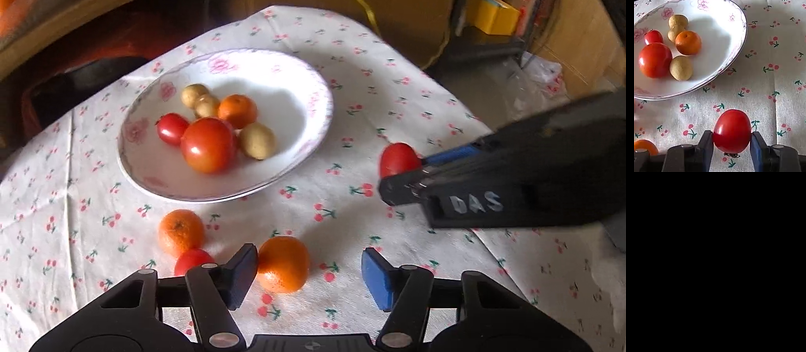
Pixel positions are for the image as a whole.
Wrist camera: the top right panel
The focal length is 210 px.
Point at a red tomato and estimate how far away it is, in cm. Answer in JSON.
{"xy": [732, 131], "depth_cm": 13.9}
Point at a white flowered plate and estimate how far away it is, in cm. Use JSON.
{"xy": [720, 36], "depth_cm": 27.1}
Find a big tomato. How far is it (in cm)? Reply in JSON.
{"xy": [655, 59], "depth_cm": 22.7}
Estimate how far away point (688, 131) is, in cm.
21.4
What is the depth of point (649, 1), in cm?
38.1
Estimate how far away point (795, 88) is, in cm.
21.7
